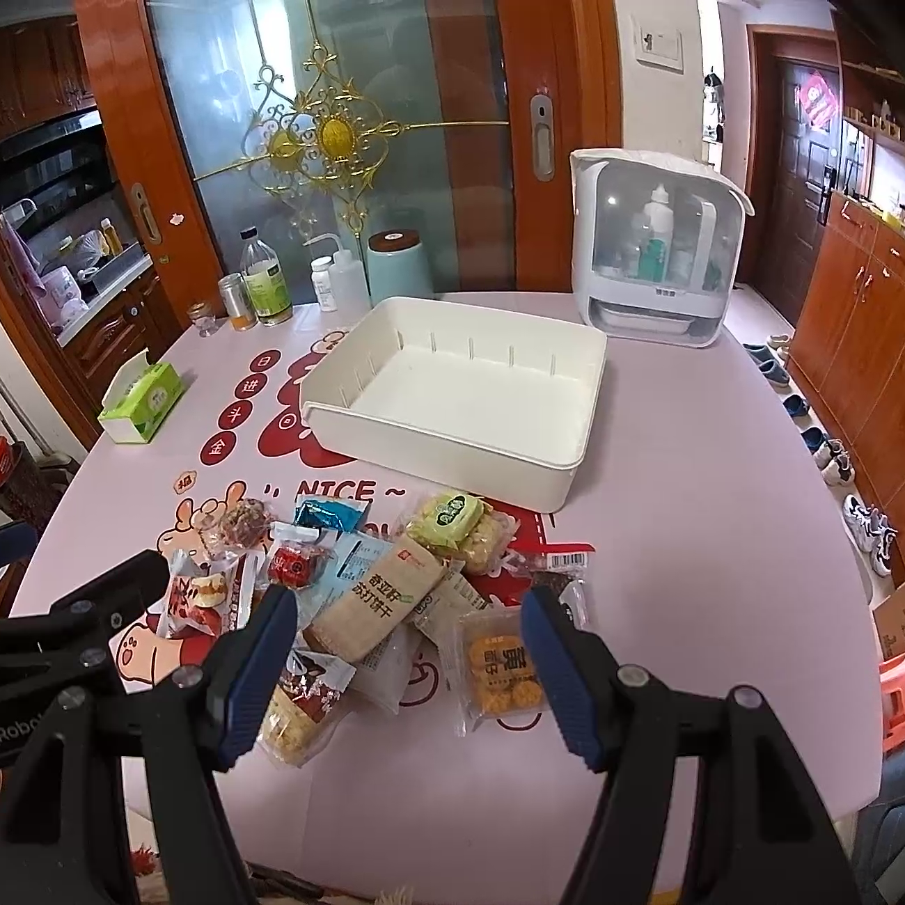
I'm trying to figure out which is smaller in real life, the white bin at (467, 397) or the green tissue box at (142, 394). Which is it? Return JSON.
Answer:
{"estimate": "green tissue box"}
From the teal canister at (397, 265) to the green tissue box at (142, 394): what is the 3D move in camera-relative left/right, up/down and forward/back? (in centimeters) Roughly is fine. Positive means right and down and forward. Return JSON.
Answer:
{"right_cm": -40, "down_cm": 22, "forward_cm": -7}
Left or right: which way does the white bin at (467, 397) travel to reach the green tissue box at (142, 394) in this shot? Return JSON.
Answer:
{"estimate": "left"}
